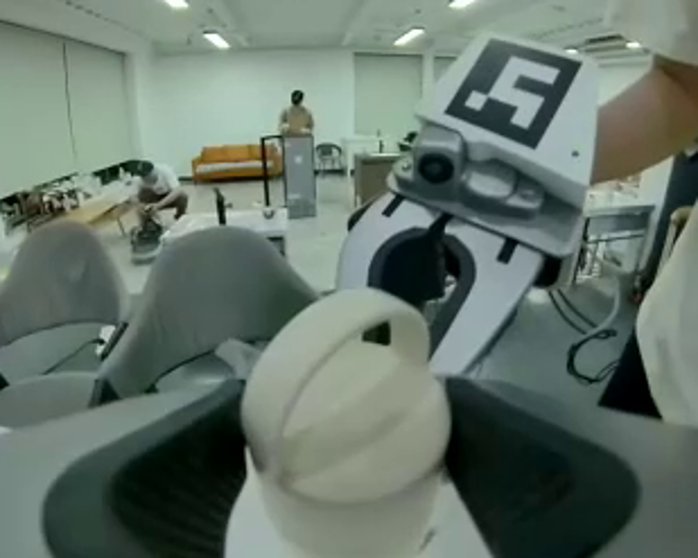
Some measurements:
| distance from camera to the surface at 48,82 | 2.658 m |
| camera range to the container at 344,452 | 0.085 m |
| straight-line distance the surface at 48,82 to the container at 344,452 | 4.781 m |
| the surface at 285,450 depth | 0.084 m |
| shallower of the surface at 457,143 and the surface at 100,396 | the surface at 457,143 |
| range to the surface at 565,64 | 0.121 m |
